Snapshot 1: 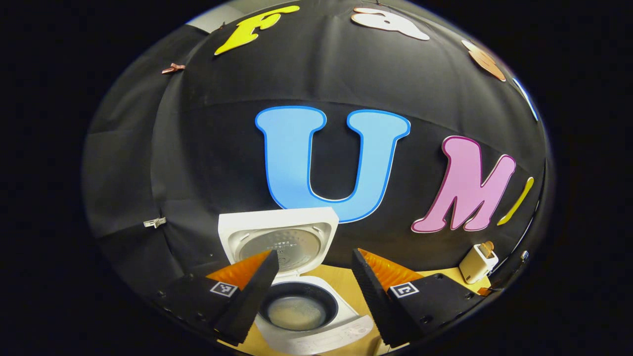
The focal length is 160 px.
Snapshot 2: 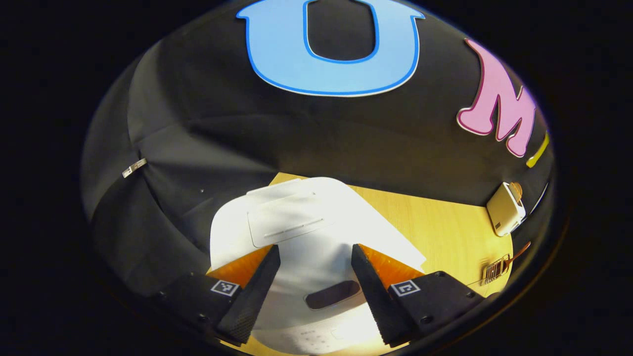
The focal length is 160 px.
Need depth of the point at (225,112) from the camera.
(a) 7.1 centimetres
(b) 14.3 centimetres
b

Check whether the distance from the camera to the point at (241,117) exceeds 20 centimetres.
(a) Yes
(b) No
b

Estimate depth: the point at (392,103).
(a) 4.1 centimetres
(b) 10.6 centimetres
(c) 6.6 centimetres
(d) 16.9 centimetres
b

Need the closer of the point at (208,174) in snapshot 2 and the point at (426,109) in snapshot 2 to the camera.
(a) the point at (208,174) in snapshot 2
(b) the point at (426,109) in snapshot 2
b

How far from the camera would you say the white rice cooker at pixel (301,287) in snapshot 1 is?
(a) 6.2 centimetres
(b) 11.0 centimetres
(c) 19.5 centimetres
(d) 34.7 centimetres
d

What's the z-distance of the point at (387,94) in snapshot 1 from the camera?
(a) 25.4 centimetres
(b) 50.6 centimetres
a

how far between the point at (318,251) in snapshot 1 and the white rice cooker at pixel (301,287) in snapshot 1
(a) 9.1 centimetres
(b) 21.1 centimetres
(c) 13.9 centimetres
c

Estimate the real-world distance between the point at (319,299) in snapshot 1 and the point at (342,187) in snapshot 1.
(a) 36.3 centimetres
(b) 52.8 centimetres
a

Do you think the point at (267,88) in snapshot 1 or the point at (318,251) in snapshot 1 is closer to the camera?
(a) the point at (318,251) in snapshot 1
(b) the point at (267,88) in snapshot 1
b

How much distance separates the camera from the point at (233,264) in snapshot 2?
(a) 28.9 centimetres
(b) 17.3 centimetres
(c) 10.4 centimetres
c

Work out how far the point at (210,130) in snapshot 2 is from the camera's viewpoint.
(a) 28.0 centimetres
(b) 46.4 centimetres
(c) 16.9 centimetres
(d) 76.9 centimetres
c

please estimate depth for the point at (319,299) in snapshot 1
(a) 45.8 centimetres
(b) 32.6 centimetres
b

